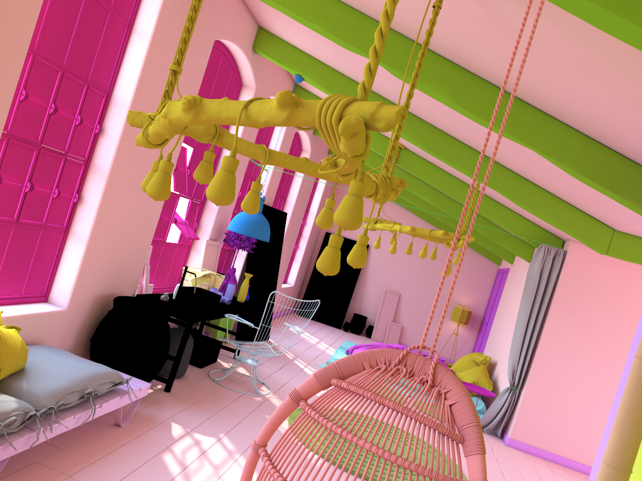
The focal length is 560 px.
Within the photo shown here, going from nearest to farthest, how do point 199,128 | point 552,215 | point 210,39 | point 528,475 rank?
point 199,128, point 210,39, point 552,215, point 528,475

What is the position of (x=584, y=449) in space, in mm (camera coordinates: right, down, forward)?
(3492, 2700, 7383)

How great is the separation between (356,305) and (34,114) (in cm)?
1078

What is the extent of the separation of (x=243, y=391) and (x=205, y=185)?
2617 millimetres

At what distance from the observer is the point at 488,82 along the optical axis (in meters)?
4.17

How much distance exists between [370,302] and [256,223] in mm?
7970

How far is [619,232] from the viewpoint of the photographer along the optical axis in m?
5.86

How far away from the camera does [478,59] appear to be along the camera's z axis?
12.9ft

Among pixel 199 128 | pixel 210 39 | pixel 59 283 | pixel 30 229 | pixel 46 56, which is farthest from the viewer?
pixel 210 39

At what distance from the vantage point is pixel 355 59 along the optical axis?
565cm

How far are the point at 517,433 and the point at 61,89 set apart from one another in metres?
6.81

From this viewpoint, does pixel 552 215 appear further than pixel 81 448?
Yes

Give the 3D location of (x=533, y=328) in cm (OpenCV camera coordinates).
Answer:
(294, 113, 770)

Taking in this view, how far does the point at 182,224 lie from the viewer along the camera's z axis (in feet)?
21.9

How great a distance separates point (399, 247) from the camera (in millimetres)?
13893

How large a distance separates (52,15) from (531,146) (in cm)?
350

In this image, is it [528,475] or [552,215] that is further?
[528,475]

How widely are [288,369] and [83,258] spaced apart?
404cm

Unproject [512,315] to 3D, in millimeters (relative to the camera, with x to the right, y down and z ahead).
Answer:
(3435, 1228, 9971)

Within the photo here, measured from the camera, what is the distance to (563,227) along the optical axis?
19.5 feet

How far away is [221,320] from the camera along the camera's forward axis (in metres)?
7.89

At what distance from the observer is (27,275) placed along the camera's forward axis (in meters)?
4.35

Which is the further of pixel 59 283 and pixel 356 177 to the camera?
pixel 59 283
